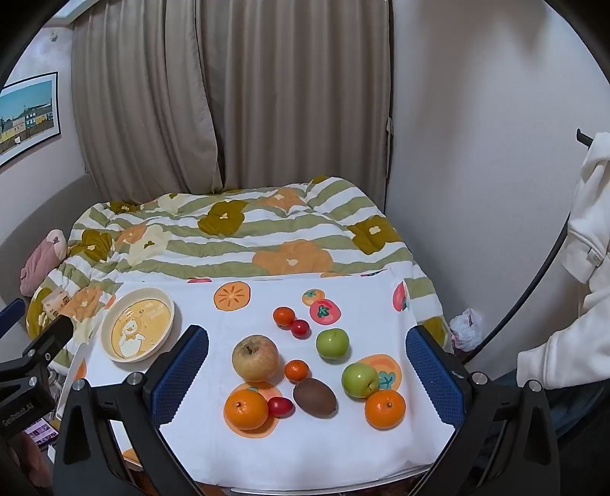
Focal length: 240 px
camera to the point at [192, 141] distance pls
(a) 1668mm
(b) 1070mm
(b)
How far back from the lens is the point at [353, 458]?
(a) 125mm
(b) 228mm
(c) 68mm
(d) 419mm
(b)
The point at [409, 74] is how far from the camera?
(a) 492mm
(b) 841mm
(b)
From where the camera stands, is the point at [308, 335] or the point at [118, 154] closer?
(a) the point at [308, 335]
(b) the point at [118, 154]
(a)
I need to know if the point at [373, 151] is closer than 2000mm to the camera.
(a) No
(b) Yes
(b)
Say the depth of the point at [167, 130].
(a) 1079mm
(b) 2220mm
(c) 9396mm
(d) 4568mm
(a)
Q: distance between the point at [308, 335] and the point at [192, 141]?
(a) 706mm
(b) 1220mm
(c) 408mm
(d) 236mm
(b)
